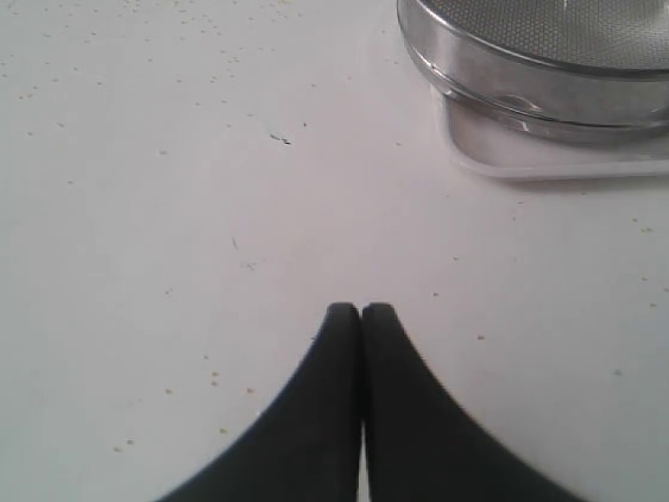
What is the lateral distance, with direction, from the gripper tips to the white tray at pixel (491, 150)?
right by 7.2 centimeters
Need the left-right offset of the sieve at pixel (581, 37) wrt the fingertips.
right by 13.1 centimeters
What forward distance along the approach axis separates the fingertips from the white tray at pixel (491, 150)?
approximately 19.3 centimeters
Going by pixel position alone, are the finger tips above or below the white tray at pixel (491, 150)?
below
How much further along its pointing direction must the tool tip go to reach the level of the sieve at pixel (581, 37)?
approximately 24.7 centimeters
